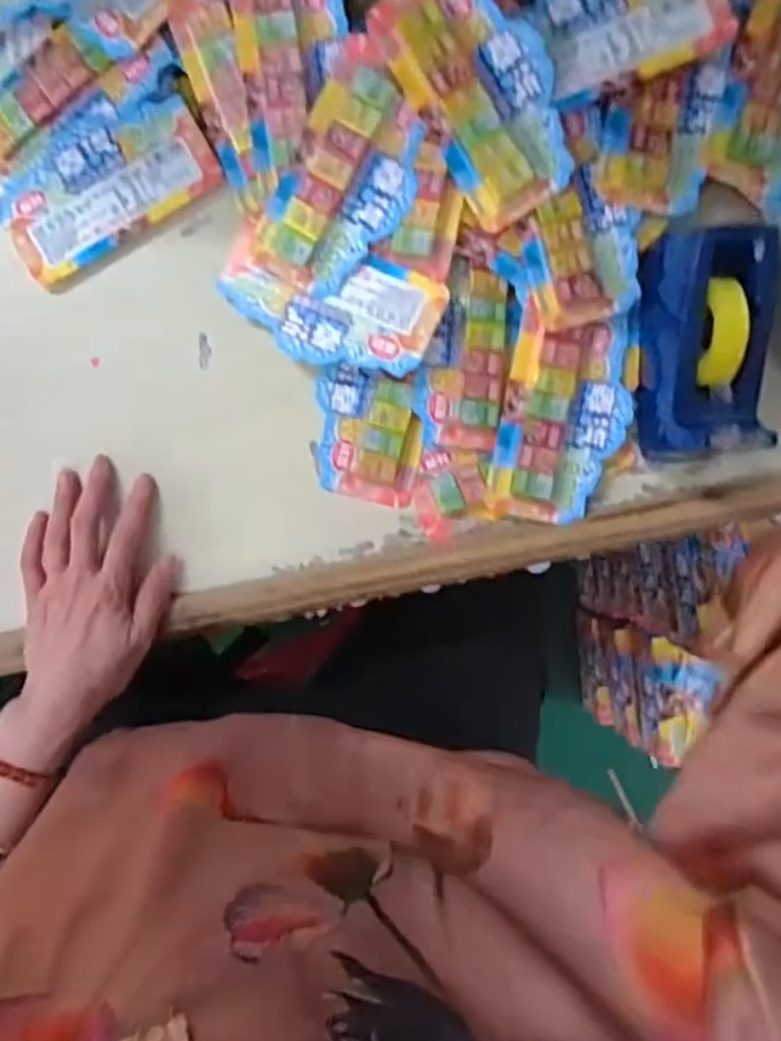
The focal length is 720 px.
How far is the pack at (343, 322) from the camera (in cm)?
47.2
